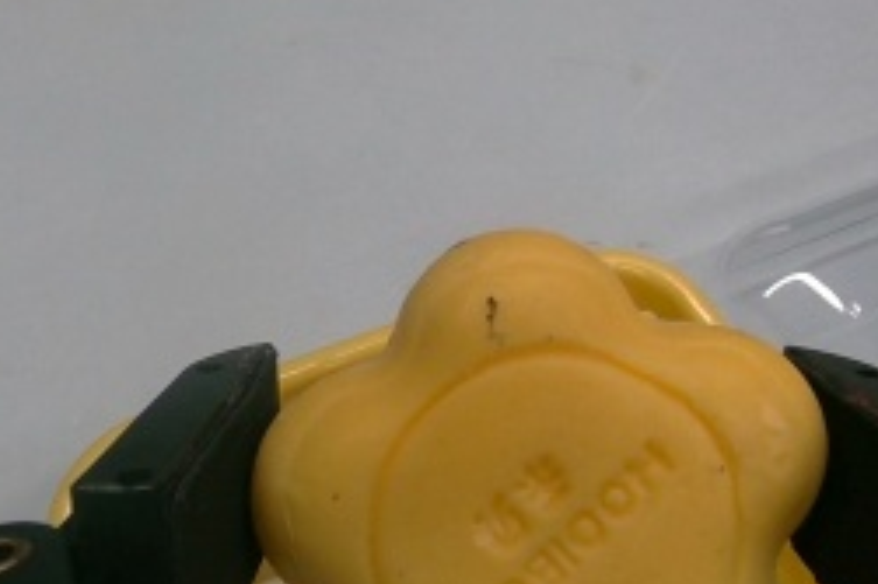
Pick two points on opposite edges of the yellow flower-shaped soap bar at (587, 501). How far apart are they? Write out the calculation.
Actual size ≈ 5.4 cm
Edge pixels: (257, 501), (809, 501)
Size in pixels = 809 - 257 = 552 px
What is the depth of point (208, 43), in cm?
24.2
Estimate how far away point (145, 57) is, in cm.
23.6
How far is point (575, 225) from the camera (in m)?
0.21
